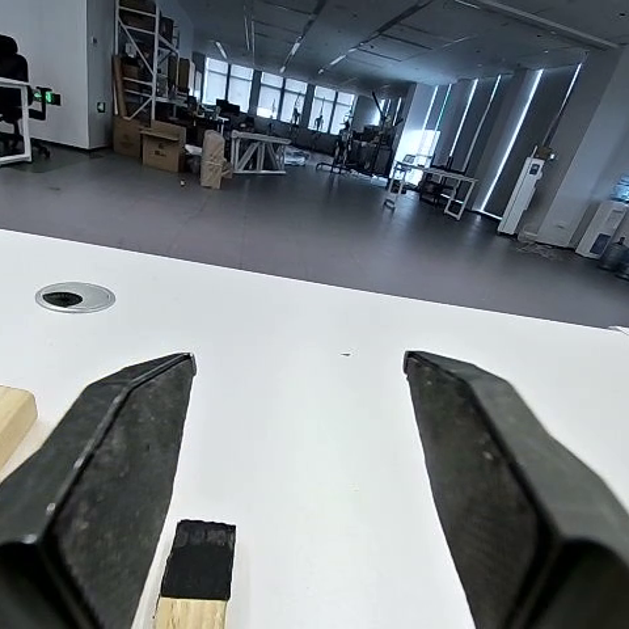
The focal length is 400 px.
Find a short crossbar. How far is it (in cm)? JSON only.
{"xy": [198, 564], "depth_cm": 15.4}
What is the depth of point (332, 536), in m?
0.189
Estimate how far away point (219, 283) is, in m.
0.421
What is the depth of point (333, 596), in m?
0.165
